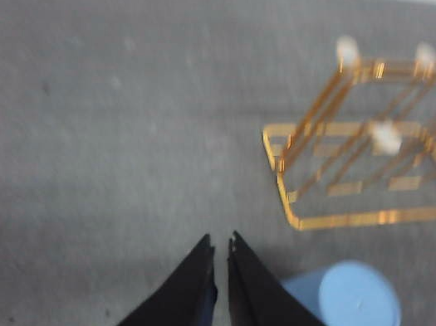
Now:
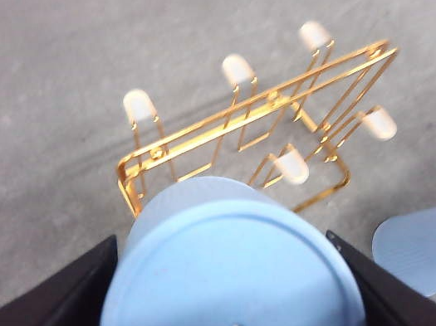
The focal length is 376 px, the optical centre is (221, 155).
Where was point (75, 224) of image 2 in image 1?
[221, 149]
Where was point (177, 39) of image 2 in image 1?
[333, 55]
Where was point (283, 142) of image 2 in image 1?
[410, 159]
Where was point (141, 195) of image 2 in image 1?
[280, 149]
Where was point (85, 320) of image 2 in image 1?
on the gripper
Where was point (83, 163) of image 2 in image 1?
[239, 110]
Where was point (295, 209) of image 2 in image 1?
[411, 213]
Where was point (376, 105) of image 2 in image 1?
out of view
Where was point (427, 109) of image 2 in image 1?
out of view
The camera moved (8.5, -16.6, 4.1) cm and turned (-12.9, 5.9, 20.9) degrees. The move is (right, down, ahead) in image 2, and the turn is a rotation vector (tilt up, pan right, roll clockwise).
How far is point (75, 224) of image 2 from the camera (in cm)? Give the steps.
In image 1: (221, 149)
Lens distortion: small
Without the rotation = (221, 149) rotated by (12.9, -5.9, -20.9) degrees = (164, 72)
Shift in y = 72 − 224 = -152 px
Pixels from centre = 72 − 155 = -83 px
Depth = (focal length × move down − pixels from centre × move ahead) ÷ shift = (376 × (-16.6) − (-83) × 4.1) ÷ (-152) = (-6241.6 − (-340.3)) ÷ (-152) = -5901.3 ÷ (-152) = 38.8 cm
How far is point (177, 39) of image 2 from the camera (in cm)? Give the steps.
In image 1: (333, 55)
Lens distortion: small
Without the rotation = (333, 55) rotated by (12.9, -5.9, -20.9) degrees = (240, -69)
Shift in y = -69 − 39 = -108 px
Pixels from centre = -69 − 155 = -224 px
Depth = (focal length × move down − pixels from centre × move ahead) ÷ shift = (376 × (-16.6) − (-224) × 4.1) ÷ (-108) = (-6241.6 − (-918.4)) ÷ (-108) = -5323.2 ÷ (-108) = 49.3 cm
